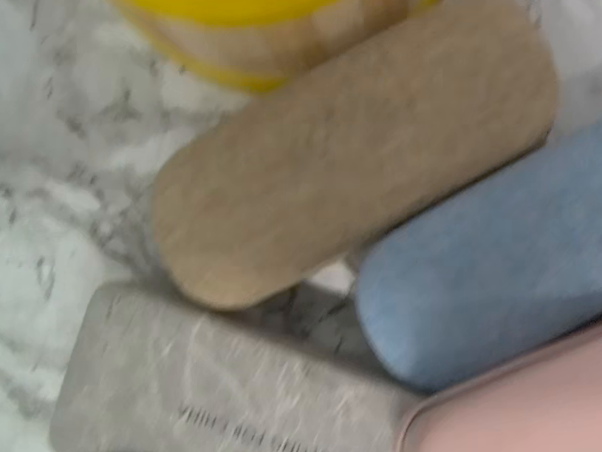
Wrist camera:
How far away from the viewer does pixel (438,194) sit?
A) 17.5 cm B) 3.8 cm C) 8.2 cm
A
Verify: pixel (467,43) has smaller depth from the camera than pixel (110,150).
A) Yes B) No
A
Pixel (407,265) from pixel (467,43), distance?
A) 7.4 cm B) 3.9 cm
A
depth from camera for pixel (539,7)
A) 20.4 cm B) 33.5 cm
A
Estimate the distance from the camera to pixel (306,413).
A) 17.3 cm B) 25.9 cm
A
What's the camera depth reading for pixel (407,265)?
A) 17.2 cm B) 35.7 cm
A
Let me know the depth of pixel (250,369).
A) 18.0 cm B) 12.6 cm C) 25.7 cm
A
